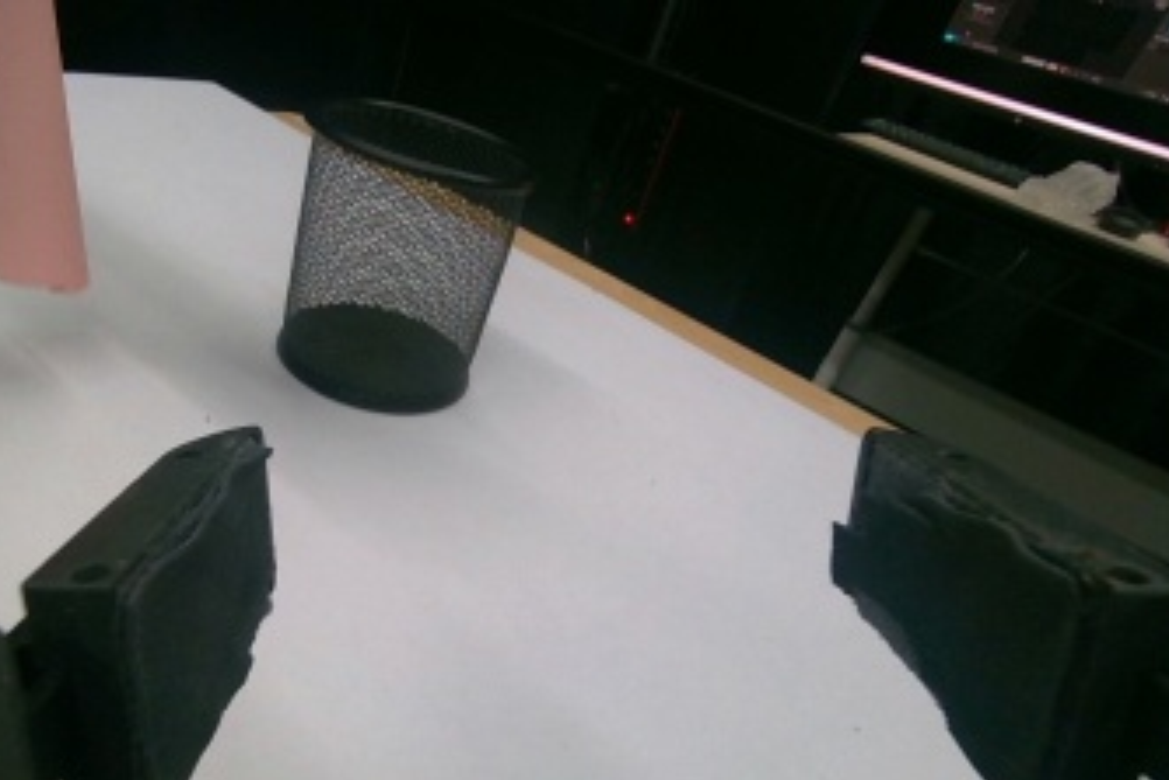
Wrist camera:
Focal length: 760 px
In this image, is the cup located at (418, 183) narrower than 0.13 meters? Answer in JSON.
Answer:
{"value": true}
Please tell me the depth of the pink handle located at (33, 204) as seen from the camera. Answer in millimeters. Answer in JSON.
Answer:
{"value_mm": 230}
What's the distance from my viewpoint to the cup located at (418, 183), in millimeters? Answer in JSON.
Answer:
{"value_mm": 258}
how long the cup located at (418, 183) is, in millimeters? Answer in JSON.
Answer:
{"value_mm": 126}
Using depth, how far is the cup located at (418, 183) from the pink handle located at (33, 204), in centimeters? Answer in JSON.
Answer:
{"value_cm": 11.9}
